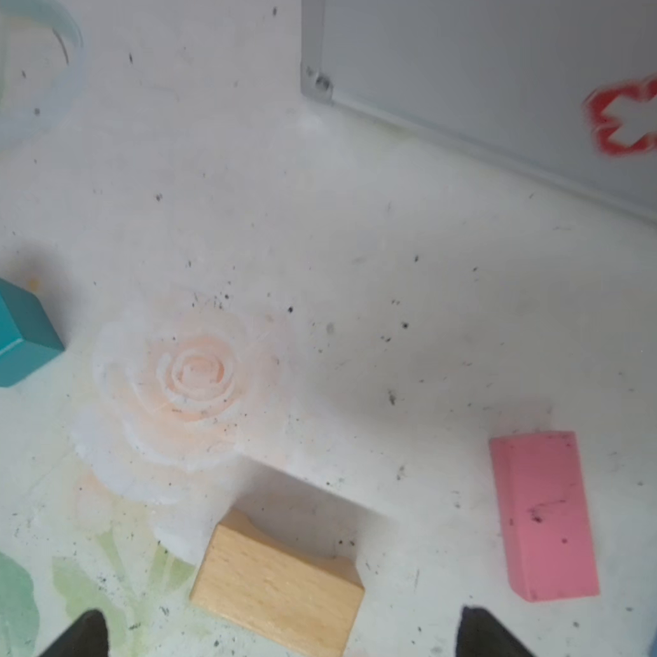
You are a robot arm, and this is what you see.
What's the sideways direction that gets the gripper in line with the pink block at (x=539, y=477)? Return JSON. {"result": "right"}
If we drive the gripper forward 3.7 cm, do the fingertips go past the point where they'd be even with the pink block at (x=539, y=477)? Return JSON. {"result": false}
